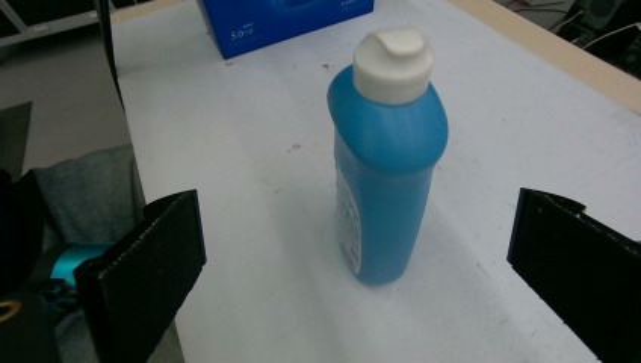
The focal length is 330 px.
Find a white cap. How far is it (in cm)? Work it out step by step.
Location: (392, 55)
Opposite edges: (354, 66), (431, 66)
Apparent size = 431 - 354 = 77 px
True size ≈ 3.0 cm
Depth = focal length × true size / apparent size = 330 × 3.0 / 77 = 12.9 cm
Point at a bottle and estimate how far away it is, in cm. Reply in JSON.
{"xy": [383, 102], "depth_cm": 13.6}
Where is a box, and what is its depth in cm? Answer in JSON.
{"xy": [250, 24], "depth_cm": 44.2}
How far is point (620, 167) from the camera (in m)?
0.318
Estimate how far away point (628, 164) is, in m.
0.319
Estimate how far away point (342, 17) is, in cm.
49.7
